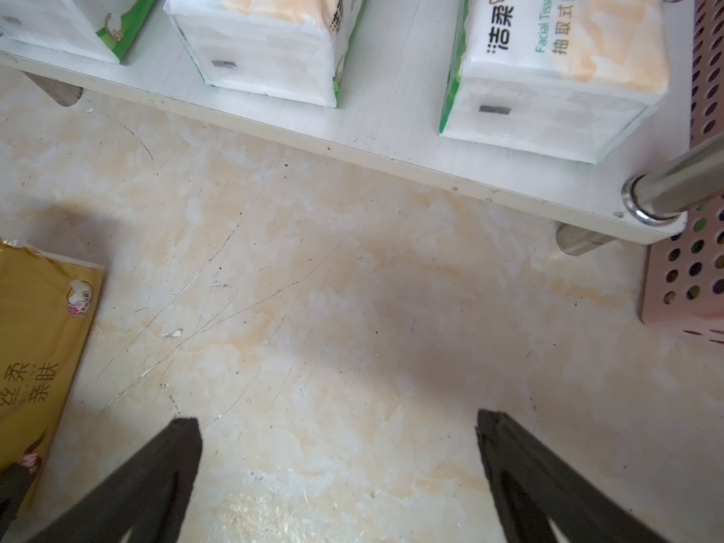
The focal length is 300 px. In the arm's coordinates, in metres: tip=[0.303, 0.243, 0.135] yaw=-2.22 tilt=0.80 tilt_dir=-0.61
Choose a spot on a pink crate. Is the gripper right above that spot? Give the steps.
Pink crate: at (688, 278)
Spot straight below the gripper: (345, 407)
Gap right in the image ~ 0.218 m
Gap up in the image ~ 0.075 m
Image right, in the arm's axes = (cos(yaw), sin(yaw)) = (cos(-2.22), sin(-2.22)) = (-0.605, -0.797)
Image up, in the arm's axes = (-sin(yaw), cos(yaw)) = (0.797, -0.605)
Move = gap right * image right + gap up * image up = 0.218 * (-0.605, -0.797) + 0.075 * (0.797, -0.605) = (-0.072, -0.219) m
Goal = tip + move = (0.303, 0.243) + (-0.072, -0.219) = (0.231, 0.024) m
Length of the move = sqrt((-0.072)**2 + (-0.219)**2) = 0.231 m
Lined up (within 0.02 m)? 0.231 >= 0.02, so no
